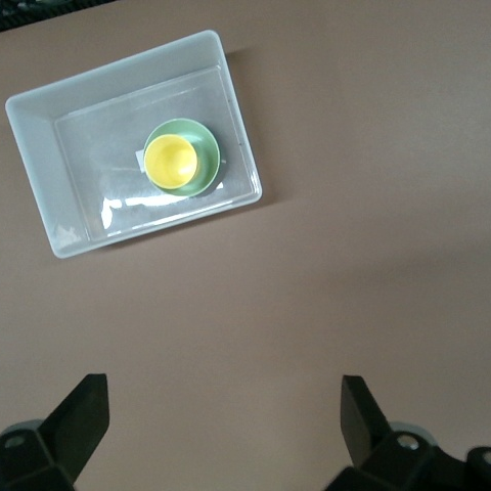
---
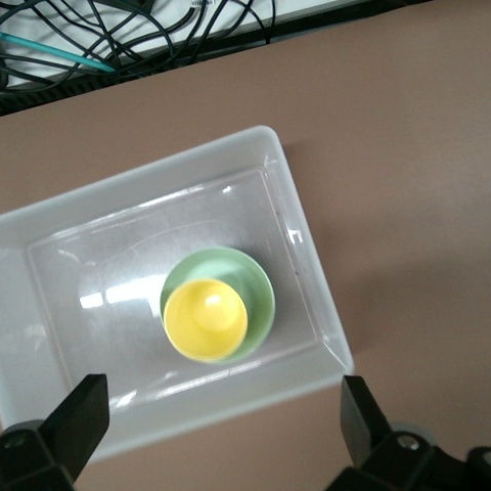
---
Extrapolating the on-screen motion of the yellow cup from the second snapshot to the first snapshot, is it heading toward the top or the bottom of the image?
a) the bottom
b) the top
b
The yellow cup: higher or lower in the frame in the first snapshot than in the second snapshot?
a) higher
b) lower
a
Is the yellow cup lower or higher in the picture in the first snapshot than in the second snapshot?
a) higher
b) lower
a
